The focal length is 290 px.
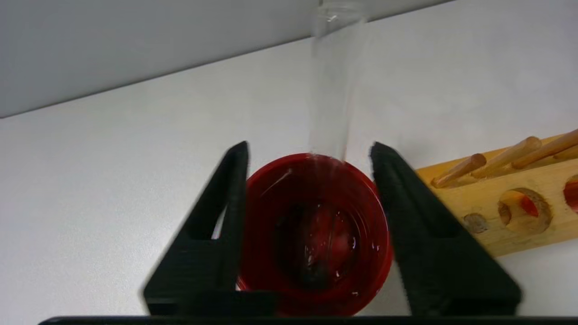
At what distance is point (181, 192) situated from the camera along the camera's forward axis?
260 millimetres

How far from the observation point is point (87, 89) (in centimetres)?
30.7

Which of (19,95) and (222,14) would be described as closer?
(222,14)

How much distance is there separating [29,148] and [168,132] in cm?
15.4

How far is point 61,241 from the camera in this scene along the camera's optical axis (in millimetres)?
259

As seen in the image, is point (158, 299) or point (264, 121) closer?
point (158, 299)

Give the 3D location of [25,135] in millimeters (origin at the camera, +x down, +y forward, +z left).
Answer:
(-26, 306, 276)

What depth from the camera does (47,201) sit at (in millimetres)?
275

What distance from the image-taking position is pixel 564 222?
5.28 inches

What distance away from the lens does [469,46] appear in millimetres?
271

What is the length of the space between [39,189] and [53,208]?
0.095 feet

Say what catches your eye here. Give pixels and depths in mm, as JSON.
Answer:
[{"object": "empty tube", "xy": [332, 81], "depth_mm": 278}]

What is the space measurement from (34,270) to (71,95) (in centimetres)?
17.6

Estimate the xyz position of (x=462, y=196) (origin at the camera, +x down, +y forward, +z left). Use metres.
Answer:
(0.018, 0.143, -0.087)

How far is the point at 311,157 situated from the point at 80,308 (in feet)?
0.768

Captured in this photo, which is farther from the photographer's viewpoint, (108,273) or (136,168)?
(136,168)

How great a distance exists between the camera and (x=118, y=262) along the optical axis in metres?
0.246

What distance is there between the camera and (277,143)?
0.866 ft
